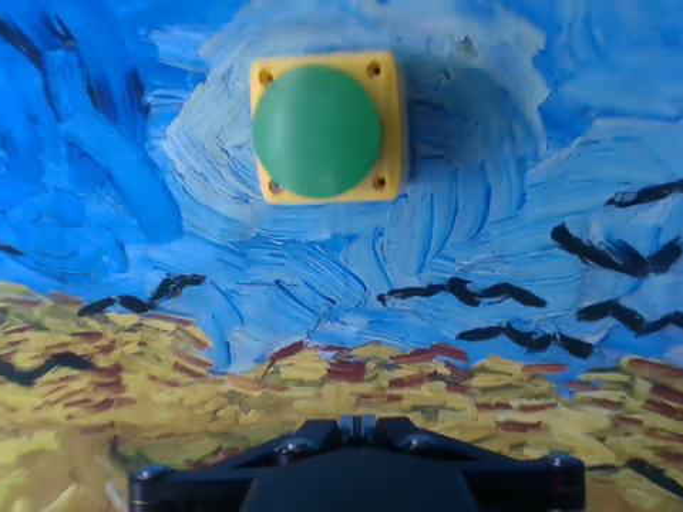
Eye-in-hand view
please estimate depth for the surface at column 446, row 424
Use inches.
15.5 in.
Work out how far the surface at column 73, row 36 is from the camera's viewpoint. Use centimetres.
38.3 cm.
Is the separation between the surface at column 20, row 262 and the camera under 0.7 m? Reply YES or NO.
YES.
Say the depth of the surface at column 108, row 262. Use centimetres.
41.4 cm.
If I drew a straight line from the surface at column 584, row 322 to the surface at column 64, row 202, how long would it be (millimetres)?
322 mm.
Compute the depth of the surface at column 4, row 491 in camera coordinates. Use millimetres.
474 mm.
